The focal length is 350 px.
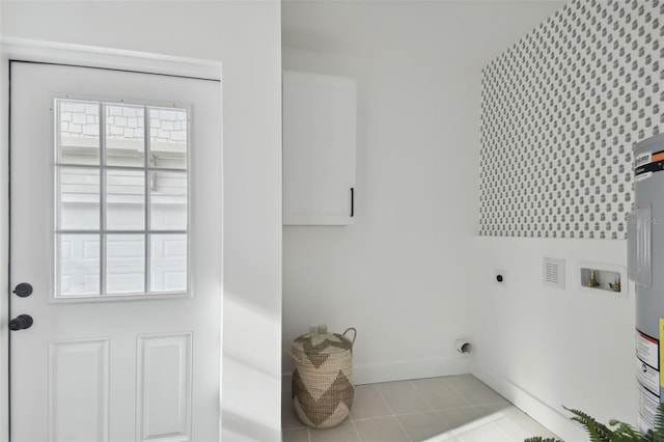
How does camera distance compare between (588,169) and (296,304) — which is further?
(296,304)

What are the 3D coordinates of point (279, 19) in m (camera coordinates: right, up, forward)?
(-0.27, 1.02, 1.76)

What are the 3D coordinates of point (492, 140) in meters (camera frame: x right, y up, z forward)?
(1.32, 0.66, 2.85)

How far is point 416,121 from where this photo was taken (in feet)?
9.50

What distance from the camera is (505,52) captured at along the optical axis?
106 inches

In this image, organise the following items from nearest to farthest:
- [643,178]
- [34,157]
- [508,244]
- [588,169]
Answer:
[643,178] → [34,157] → [588,169] → [508,244]

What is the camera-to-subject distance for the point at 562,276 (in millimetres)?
2098

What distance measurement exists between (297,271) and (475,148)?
1872 millimetres

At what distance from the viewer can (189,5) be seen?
1.65m

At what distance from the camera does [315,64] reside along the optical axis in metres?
2.69

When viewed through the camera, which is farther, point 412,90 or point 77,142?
point 412,90

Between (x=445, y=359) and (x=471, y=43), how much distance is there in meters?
2.55

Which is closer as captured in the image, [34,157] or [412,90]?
[34,157]

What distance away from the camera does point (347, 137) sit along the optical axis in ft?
8.12

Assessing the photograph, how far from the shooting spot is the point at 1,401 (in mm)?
1568

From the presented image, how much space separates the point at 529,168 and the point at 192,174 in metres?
2.21

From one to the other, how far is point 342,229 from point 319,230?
19cm

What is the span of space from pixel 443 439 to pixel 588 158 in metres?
1.85

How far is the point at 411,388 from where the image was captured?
270 centimetres

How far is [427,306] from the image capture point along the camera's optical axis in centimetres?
292

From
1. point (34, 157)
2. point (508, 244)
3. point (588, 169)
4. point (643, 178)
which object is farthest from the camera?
point (508, 244)

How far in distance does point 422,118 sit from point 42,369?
293 cm

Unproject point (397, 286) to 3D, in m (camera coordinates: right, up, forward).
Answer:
(0.54, -0.54, 2.86)
